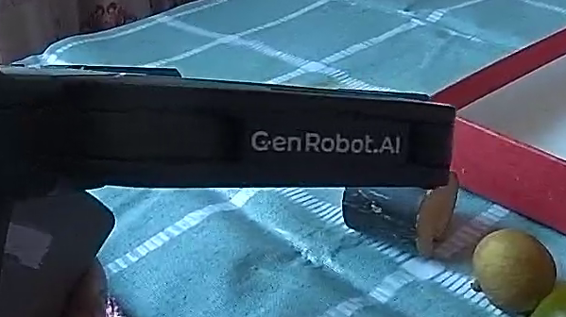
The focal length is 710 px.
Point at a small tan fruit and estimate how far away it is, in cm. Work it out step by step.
Location: (513, 270)
Edges: (486, 297), (537, 239)
Span in pixels = √((537 - 486)² + (297 - 239)²) = 77 px
Physical span ≈ 2.6 cm
Distance = focal length × physical span / span in pixels = 710 × 2.6 / 77 = 24.0 cm
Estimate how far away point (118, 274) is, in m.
0.27
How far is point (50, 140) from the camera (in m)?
0.13
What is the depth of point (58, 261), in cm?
17.3
